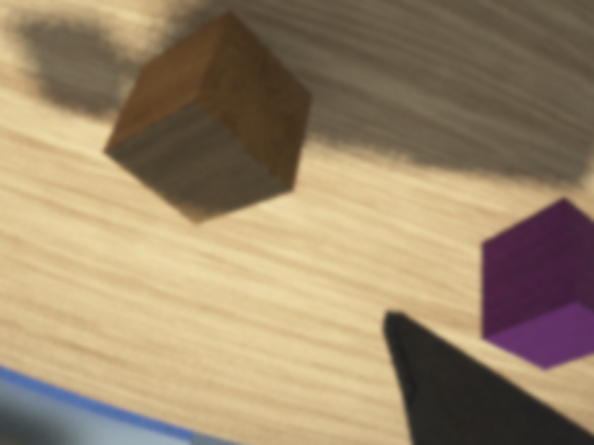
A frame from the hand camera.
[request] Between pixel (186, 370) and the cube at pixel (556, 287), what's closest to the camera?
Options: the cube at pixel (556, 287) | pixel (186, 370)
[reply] the cube at pixel (556, 287)
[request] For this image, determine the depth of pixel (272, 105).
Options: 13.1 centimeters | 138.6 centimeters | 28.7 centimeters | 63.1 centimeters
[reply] 13.1 centimeters
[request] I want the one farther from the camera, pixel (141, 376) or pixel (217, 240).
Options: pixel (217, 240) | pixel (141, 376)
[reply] pixel (141, 376)
